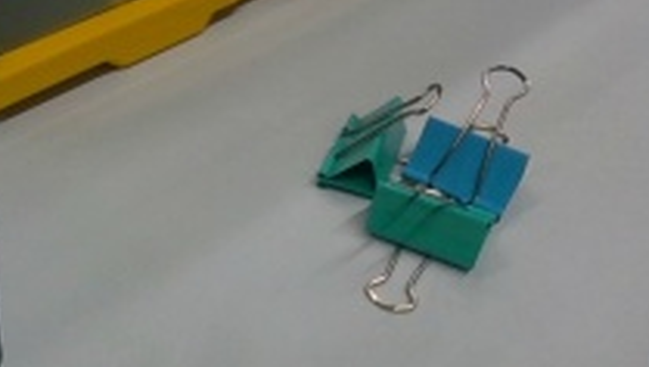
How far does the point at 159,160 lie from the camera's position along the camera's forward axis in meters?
0.28

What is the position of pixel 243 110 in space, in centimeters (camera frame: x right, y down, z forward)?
(-3.8, -3.3, 31.0)

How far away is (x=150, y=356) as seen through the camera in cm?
21.5

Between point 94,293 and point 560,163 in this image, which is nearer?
point 94,293

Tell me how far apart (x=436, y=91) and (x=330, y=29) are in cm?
7.1

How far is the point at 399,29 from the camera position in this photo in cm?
36.3

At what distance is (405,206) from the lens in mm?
247

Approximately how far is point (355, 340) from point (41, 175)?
148mm

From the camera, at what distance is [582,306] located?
0.24 m

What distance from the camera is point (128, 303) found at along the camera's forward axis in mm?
229

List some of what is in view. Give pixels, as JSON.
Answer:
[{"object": "wire handles", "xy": [473, 129]}]

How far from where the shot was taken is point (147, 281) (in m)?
0.24

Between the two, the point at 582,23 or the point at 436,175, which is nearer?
the point at 436,175

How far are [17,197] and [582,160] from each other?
9.25 inches

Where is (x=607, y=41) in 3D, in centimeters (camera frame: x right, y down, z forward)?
(14.3, -7.2, 36.1)

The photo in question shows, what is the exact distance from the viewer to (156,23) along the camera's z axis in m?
0.33

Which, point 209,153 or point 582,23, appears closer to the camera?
point 209,153

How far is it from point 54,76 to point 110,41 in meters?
0.03
